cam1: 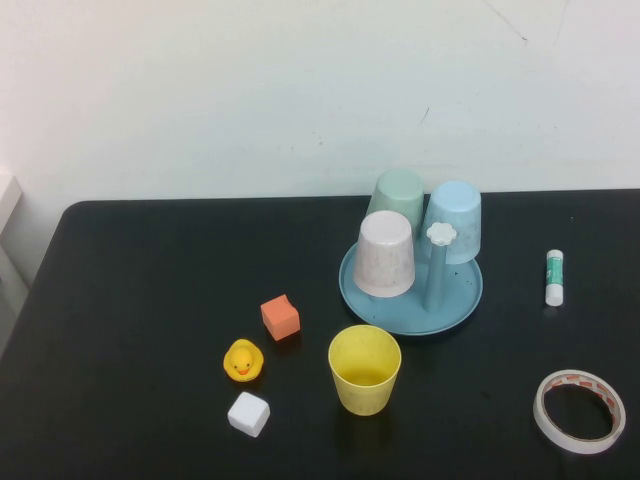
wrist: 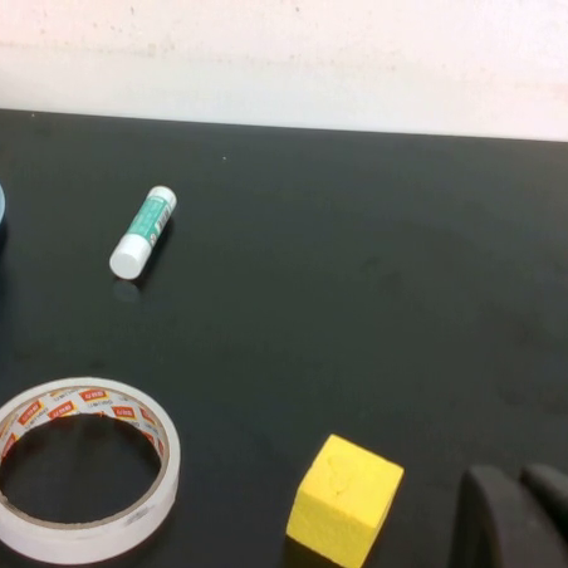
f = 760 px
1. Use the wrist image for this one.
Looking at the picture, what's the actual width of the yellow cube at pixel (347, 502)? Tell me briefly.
Looks like 35 millimetres.
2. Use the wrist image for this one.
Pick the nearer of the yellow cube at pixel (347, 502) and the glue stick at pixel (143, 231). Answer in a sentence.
The nearer one is the yellow cube.
